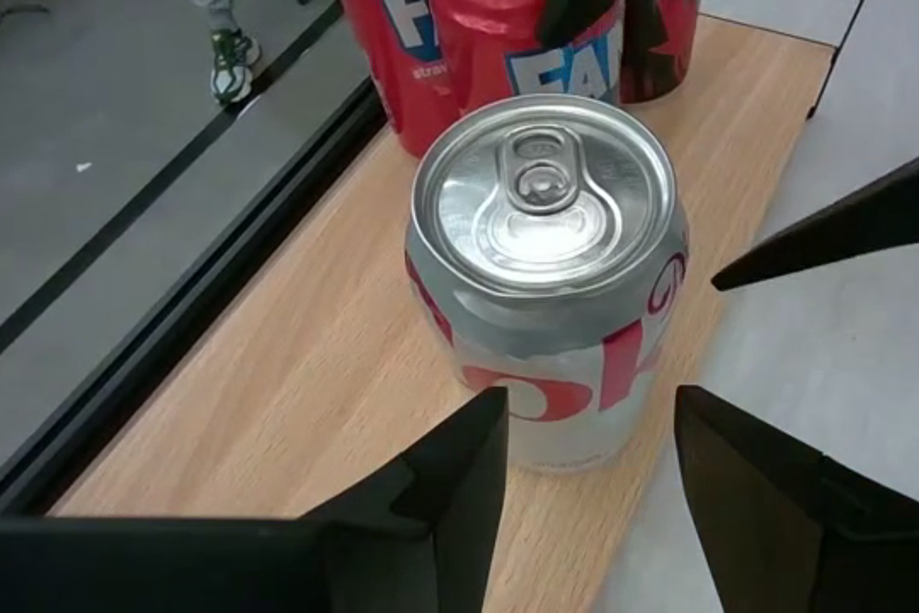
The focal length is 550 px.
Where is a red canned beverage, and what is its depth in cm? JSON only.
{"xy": [523, 45], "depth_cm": 17.6}
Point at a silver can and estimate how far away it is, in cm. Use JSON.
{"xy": [545, 257], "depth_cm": 10.0}
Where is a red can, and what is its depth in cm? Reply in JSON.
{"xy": [659, 31], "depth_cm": 24.9}
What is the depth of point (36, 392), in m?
1.277
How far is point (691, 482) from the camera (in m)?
0.094
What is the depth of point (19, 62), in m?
1.882
